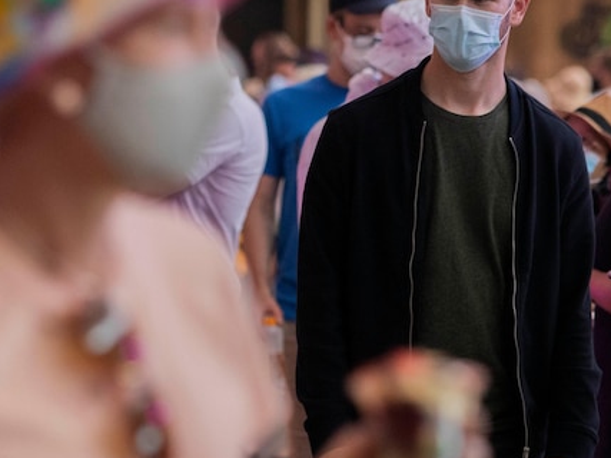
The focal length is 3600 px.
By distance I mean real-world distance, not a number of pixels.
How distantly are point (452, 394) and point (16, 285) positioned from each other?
1.61ft

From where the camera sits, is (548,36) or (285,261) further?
(548,36)

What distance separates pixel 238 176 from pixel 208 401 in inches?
285

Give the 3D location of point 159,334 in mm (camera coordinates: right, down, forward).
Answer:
(-156, 112, 3844)

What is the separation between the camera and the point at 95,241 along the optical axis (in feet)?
12.3

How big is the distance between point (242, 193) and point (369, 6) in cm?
267

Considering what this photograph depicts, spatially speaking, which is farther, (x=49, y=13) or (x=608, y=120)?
(x=608, y=120)

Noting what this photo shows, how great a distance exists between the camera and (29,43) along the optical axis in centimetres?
348

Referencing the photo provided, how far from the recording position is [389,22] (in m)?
11.8

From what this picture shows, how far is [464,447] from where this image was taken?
11.3ft

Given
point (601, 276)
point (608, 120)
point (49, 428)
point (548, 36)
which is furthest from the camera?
point (548, 36)

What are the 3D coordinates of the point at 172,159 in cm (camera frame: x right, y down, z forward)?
(-14, -7, 368)

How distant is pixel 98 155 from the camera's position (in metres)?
3.63

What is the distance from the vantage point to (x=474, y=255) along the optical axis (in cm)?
795

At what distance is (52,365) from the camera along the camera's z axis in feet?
11.7

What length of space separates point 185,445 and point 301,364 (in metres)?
4.26

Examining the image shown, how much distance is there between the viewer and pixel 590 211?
817 cm

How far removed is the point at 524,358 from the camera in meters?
7.94

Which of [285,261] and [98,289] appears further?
[285,261]

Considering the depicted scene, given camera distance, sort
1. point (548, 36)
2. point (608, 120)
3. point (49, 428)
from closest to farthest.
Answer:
1. point (49, 428)
2. point (608, 120)
3. point (548, 36)

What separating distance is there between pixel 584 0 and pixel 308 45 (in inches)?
290

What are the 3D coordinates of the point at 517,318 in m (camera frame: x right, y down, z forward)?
(0.46, 0.20, 7.88)

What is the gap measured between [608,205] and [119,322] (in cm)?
627
